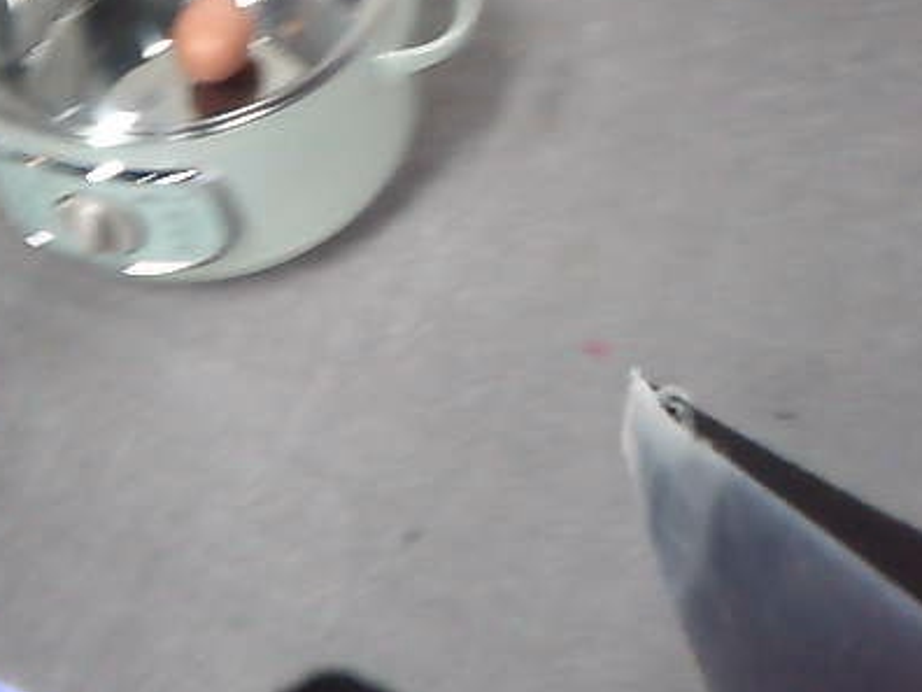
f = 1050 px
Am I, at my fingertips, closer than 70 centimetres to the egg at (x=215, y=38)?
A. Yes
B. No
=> A
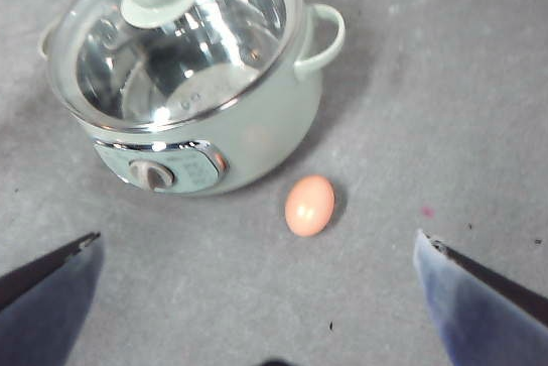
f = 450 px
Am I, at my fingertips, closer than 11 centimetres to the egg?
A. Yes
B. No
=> B
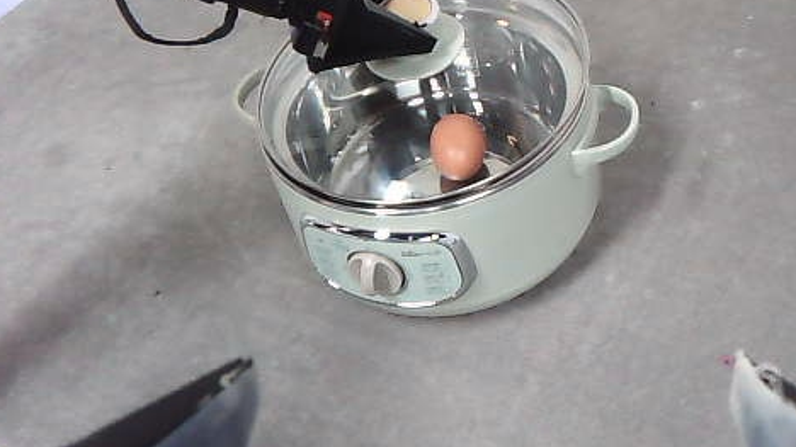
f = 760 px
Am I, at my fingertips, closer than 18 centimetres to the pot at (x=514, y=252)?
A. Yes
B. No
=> B
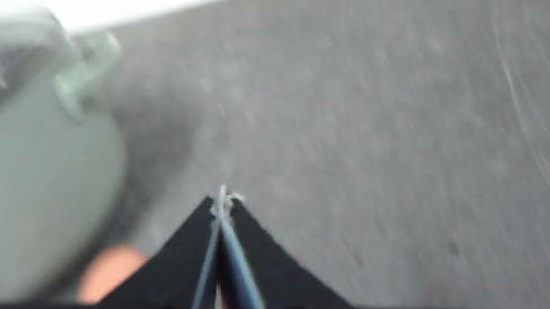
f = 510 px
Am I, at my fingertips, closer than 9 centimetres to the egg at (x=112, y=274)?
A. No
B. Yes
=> A
